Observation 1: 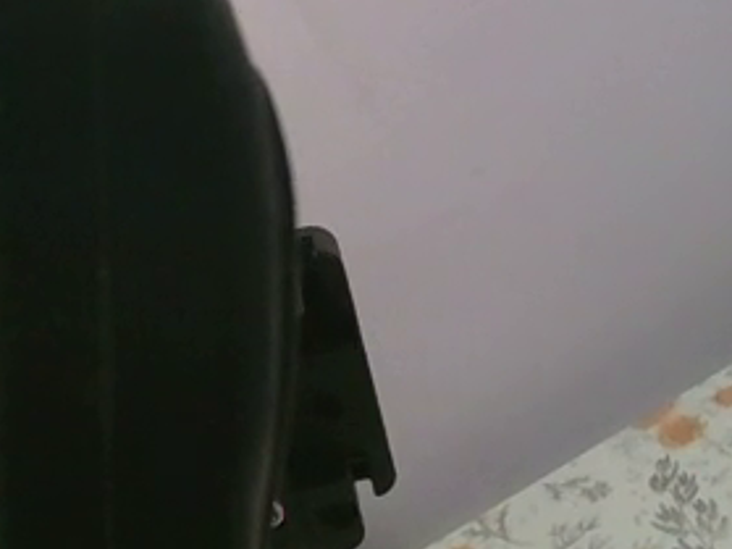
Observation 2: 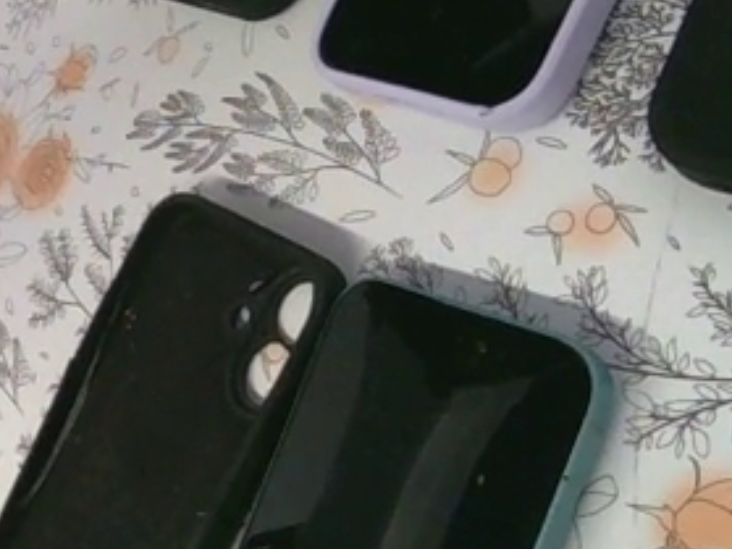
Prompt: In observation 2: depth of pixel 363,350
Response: 0.270 m

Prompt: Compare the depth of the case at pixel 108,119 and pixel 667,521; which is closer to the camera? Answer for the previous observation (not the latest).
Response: the case at pixel 108,119

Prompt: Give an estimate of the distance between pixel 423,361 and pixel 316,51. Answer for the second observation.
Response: 0.094 m

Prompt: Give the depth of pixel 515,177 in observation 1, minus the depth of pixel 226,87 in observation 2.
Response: 0.477 m

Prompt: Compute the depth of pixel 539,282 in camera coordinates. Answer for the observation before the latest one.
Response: 0.846 m

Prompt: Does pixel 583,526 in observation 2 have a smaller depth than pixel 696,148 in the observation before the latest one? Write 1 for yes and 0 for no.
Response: 1

